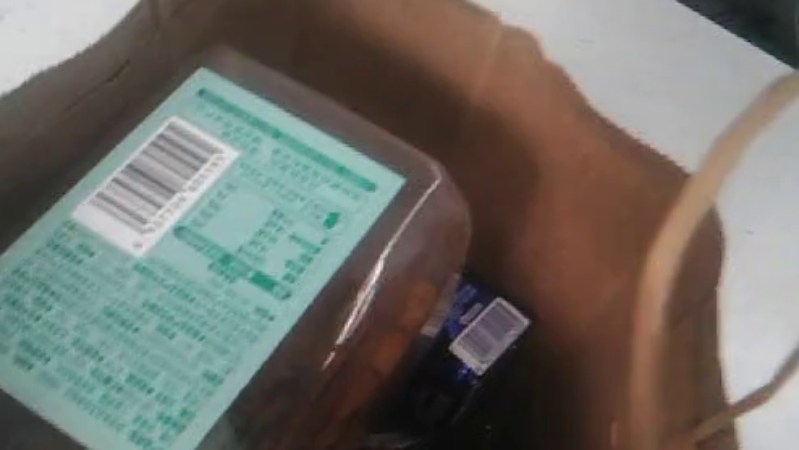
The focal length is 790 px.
Would you say the teal label is wider than 10cm? Return a boolean.
=> false
Work out how far the teal label is from the camera's viewpoint. In cm, please. A rough figure will do. Tell me briefly.
=> The depth is 14cm.
